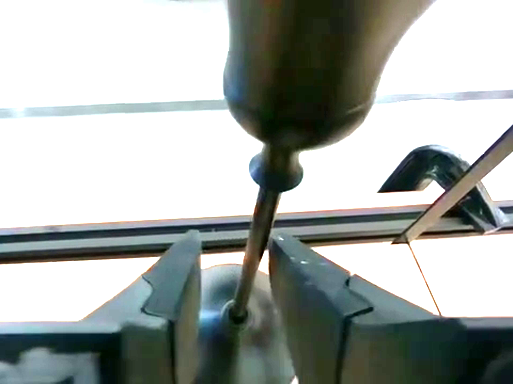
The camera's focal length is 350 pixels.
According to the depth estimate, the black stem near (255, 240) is 9.9 cm from the camera.
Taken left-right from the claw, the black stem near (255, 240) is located 0.3 cm right.
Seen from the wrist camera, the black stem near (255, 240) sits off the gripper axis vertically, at 0.8 cm up.
